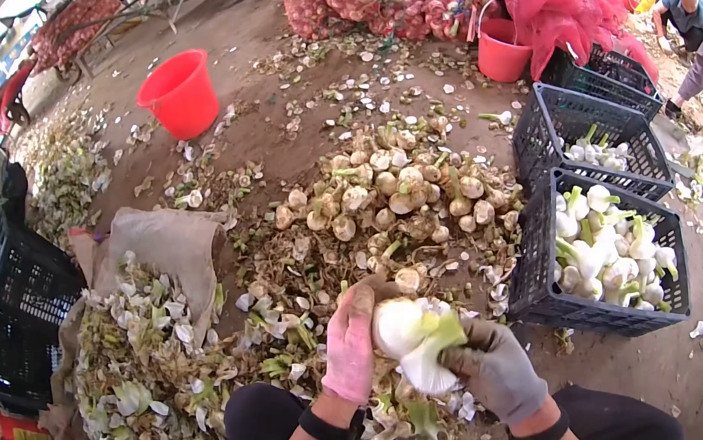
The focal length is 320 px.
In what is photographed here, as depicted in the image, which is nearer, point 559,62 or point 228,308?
point 228,308

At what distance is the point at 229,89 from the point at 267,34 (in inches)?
17.83

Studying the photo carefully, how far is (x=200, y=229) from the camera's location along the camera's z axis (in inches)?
30.99

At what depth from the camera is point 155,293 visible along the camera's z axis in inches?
30.83

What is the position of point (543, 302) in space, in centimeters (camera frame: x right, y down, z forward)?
(36.1, 15.8, 50.8)

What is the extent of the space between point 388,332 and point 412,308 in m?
0.035

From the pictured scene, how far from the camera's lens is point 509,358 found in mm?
250

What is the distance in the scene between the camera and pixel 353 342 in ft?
0.947

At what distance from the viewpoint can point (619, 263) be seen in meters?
0.481

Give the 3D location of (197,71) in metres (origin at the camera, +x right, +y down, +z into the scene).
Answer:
(-0.551, -0.502, 0.910)

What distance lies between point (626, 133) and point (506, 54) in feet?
1.724

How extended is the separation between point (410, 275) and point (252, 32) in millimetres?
1574

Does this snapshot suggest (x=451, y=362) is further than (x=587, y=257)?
No

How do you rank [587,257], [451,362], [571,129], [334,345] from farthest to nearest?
1. [571,129]
2. [587,257]
3. [334,345]
4. [451,362]

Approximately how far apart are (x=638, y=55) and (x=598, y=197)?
1.073m

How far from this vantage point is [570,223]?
1.763ft

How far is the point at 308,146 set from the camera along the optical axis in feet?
3.301

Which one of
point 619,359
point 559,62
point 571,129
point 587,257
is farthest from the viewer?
point 559,62

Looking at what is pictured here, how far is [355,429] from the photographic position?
296 mm

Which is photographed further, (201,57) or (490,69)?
(490,69)

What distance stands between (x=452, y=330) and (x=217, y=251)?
0.780 metres

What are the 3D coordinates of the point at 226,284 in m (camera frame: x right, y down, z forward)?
(-0.356, 0.174, 0.827)

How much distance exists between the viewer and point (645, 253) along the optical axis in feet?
1.588
